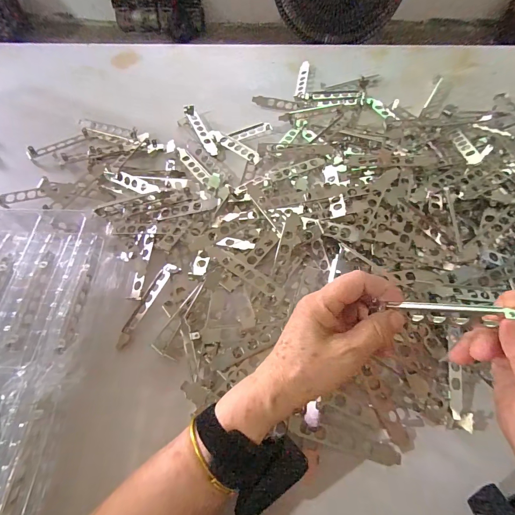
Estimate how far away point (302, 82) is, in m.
0.60
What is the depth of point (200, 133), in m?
0.53
